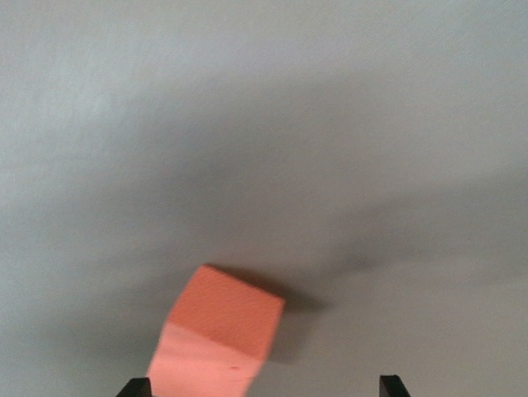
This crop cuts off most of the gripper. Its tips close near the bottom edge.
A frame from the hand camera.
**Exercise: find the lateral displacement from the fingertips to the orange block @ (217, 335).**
Looks like 3.0 centimeters left.

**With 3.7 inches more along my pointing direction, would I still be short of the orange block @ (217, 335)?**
no

